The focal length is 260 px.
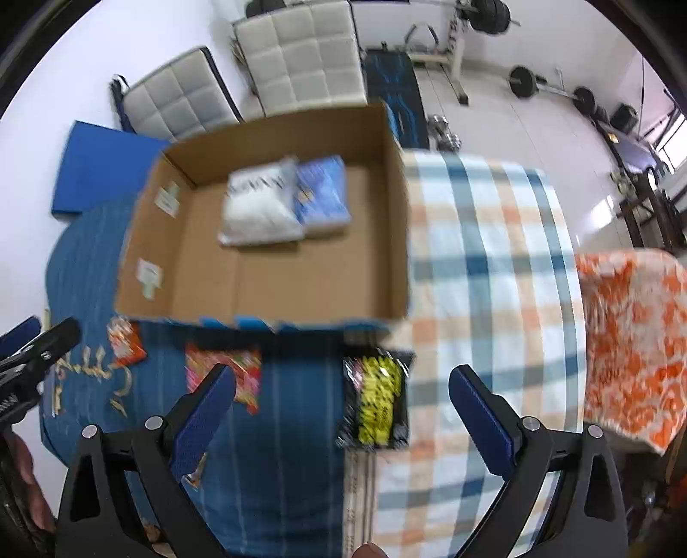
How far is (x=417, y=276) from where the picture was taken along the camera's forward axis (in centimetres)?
30.7

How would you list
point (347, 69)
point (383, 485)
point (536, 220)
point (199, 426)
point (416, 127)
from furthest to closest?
point (416, 127), point (347, 69), point (536, 220), point (383, 485), point (199, 426)

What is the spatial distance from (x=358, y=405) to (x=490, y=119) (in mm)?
1769

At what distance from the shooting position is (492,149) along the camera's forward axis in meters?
1.140

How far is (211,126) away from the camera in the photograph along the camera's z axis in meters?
0.724

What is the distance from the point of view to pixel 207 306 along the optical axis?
1.080 feet

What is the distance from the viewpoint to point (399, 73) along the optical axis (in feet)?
3.661

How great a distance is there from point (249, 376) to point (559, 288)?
16.61 inches

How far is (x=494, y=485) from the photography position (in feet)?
0.756

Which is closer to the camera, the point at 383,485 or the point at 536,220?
the point at 383,485

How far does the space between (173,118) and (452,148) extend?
1.220 meters

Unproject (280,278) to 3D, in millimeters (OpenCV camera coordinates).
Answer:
(-76, -15, 325)

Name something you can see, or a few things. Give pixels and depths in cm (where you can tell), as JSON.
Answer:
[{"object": "open cardboard box", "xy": [180, 253], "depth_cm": 35.7}, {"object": "blue packet", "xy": [322, 193], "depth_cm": 29.8}, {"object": "orange floral cloth", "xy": [631, 344]}, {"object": "white packet", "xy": [258, 206], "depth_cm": 29.4}, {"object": "checked blanket", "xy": [485, 241], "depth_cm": 30.4}]

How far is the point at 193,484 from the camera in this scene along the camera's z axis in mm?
269

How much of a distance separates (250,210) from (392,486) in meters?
0.379

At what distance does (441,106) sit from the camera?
1251 millimetres

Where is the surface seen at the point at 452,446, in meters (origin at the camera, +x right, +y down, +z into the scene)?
(0.132, 0.185, 0.255)
